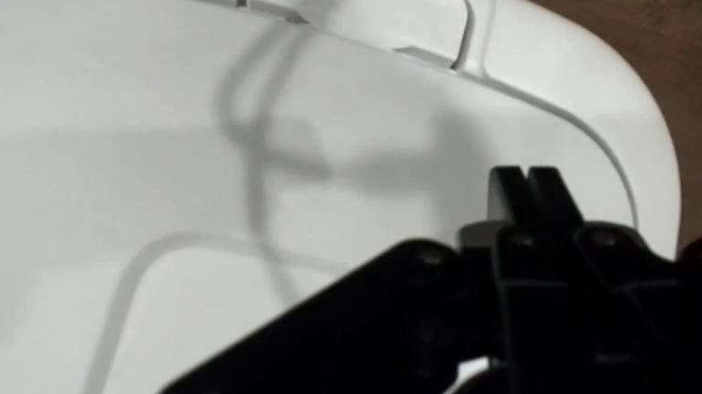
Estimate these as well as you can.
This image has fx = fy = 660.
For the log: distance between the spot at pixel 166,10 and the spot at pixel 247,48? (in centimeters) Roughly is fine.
3 cm
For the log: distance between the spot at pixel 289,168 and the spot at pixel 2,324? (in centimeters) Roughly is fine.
10 cm
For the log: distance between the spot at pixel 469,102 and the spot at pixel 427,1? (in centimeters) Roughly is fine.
4 cm
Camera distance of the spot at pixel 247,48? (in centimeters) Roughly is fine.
24 cm
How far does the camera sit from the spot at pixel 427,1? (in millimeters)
247 mm
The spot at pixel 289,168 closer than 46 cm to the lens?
yes
